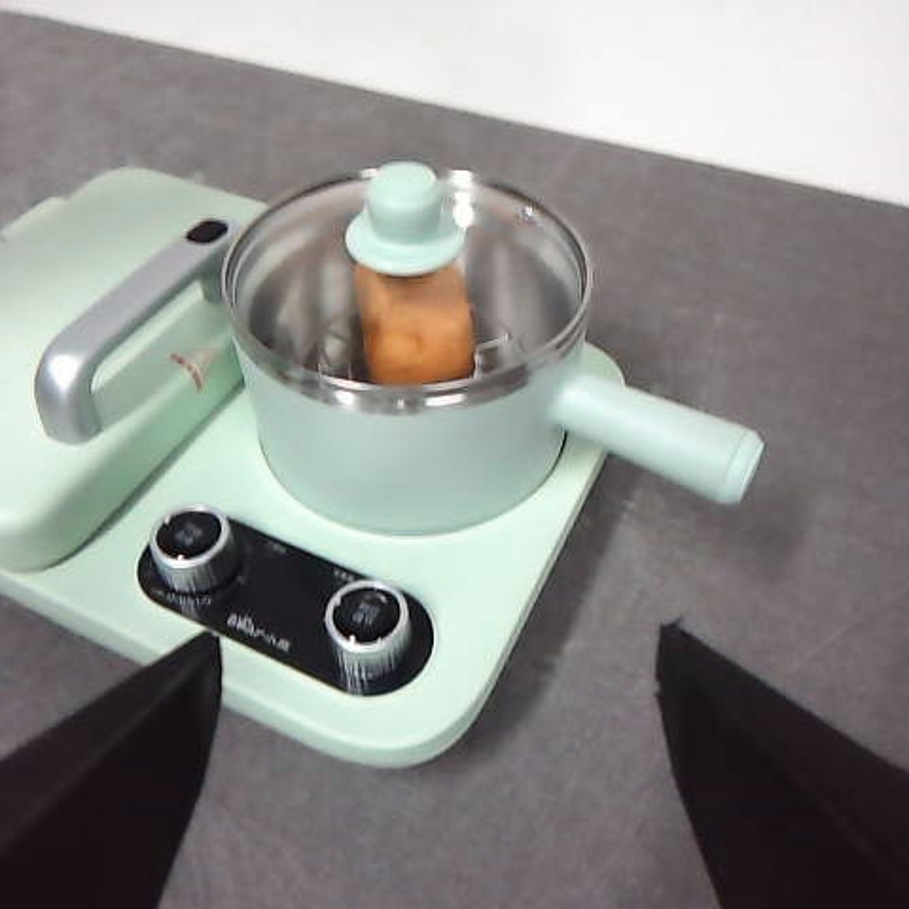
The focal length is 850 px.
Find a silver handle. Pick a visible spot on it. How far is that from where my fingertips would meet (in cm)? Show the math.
Where the fingertips would meet: at (444, 656), depth ≈ 12.3 cm
Silver handle: at (135, 300), depth ≈ 38.2 cm
Ahead = object depth − fingertip depth = 38.2 − 12.3 = 25.9 cm
Right of the fingertips ≈ -13.6 cm
Down from the fingertips ≈ -9.7 cm
Straight-line distance = √(ahead² + right² + down²) = √(25.9² + (-13.6)² + (-9.7)²) = 30.8 cm
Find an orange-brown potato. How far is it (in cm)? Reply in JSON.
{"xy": [413, 326], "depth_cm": 35.9}
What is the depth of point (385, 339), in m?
0.364
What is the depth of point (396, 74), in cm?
78.7
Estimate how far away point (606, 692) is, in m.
0.390
